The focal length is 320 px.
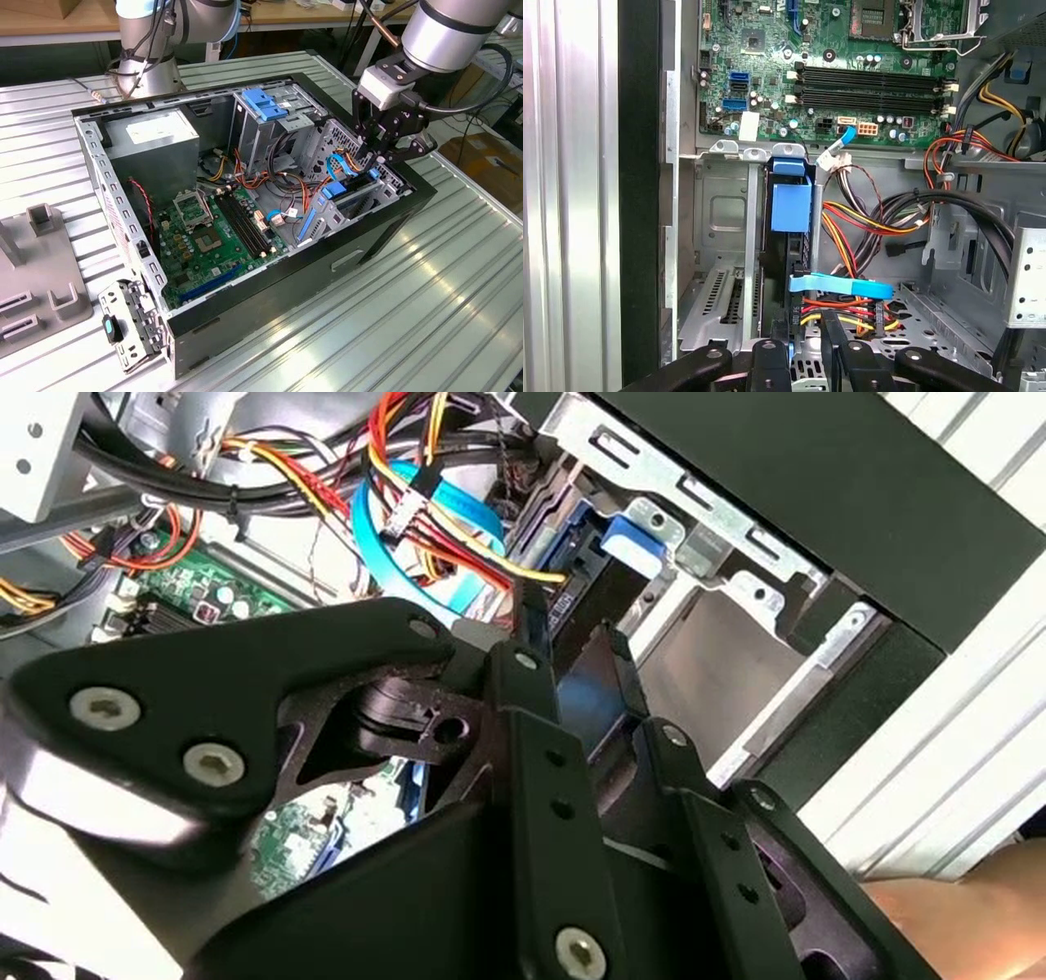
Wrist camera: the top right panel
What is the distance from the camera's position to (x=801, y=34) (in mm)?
300

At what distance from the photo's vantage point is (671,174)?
0.164m

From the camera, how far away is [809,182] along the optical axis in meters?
0.180

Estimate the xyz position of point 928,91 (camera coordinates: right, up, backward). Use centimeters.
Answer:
(13.8, 10.5, -30.7)

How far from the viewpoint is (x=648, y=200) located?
15.6 cm

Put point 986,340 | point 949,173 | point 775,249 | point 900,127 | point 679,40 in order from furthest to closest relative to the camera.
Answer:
point 900,127, point 949,173, point 986,340, point 775,249, point 679,40

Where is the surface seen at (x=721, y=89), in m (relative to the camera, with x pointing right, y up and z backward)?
(-0.059, 0.104, -0.301)

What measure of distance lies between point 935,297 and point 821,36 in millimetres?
284

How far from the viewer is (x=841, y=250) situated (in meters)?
0.263

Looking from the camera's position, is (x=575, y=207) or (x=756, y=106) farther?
(x=575, y=207)

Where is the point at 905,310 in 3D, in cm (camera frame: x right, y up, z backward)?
(11.3, -10.2, -30.0)

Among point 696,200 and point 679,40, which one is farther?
point 696,200

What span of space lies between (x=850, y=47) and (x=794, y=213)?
20.6 cm

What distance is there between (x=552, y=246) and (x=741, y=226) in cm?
19.6

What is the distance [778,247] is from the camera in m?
0.184

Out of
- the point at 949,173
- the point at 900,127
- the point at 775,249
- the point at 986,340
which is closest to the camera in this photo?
the point at 775,249

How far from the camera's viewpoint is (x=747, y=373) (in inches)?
3.97

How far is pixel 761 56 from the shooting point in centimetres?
30.0

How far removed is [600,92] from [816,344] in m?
0.303

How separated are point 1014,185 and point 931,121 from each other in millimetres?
110

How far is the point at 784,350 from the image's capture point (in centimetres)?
10.9

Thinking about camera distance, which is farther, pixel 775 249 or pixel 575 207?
pixel 575 207

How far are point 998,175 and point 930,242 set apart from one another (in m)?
0.078
